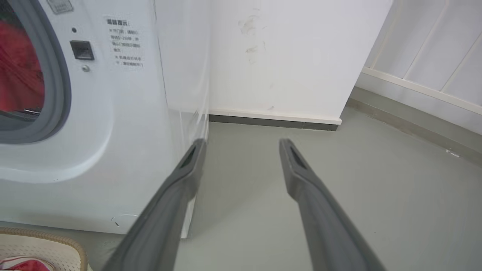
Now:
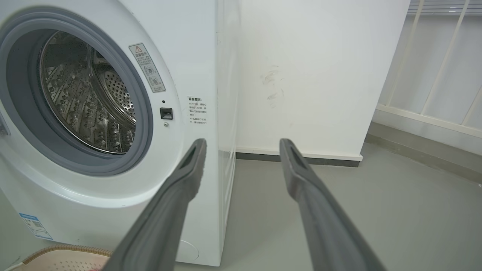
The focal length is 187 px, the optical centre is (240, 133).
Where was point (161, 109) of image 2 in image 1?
[72, 43]
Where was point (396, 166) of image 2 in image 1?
[373, 131]
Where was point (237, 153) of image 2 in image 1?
[210, 115]
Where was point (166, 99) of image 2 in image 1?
[77, 25]
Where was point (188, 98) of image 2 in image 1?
[106, 21]
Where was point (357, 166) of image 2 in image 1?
[335, 130]
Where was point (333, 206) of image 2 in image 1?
on the gripper
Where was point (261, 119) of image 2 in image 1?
[238, 76]
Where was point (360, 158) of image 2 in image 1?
[339, 122]
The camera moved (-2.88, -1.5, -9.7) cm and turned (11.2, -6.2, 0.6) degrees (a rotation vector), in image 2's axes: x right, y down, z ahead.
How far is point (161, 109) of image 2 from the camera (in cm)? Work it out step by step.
Match in image 1: (72, 43)
Lens distortion: too large to triangulate
Depth ≈ 34.8 cm
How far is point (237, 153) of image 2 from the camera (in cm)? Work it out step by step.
Match in image 1: (210, 115)
Lens distortion: small
With the camera's turn undone = (210, 115) rotated by (-11.2, 6.2, -0.6) degrees = (231, 152)
Parallax in x = 231 − 237 = -6 px, too small to triangulate
Depth ≈ 108.4 cm
